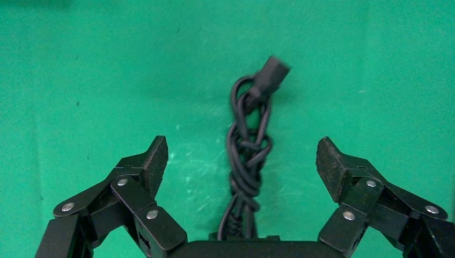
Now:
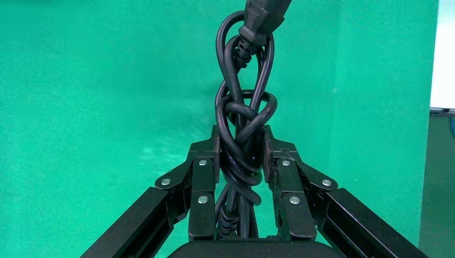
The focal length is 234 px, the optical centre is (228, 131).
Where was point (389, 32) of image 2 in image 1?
[426, 34]
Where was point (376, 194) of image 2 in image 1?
hidden
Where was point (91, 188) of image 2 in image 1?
hidden
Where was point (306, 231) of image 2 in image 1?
on the gripper
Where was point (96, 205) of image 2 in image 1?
hidden
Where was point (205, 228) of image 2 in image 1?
on the gripper
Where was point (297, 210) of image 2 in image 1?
on the gripper
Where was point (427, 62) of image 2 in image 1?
out of view
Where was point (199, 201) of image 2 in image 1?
on the gripper
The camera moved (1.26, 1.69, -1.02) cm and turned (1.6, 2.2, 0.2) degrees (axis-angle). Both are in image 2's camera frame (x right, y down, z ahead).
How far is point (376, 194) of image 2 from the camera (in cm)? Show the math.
Match in image 1: hidden, so can't triangulate
Estimated depth ≈ 27.1 cm
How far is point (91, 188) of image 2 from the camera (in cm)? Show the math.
Match in image 1: hidden, so can't triangulate
Estimated depth ≈ 25.2 cm
